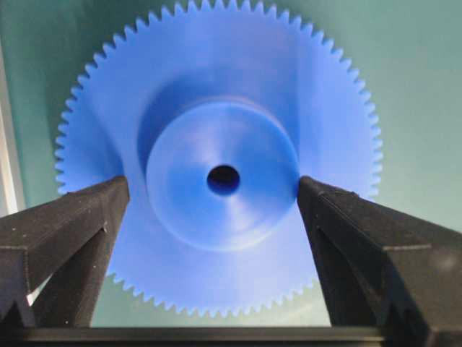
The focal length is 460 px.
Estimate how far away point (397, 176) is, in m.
0.185
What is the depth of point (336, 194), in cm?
14.0
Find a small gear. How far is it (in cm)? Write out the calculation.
Pixel: (216, 167)
Endpoints: (123, 280), (306, 25)
Size in pixels = √((306 − 123)² + (280 − 25)²) = 314 px
Physical size ≈ 12.3 cm
Distance = focal length × physical size ÷ size in pixels = 460 × 12.3 ÷ 314 = 18.0 cm
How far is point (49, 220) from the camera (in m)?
0.114
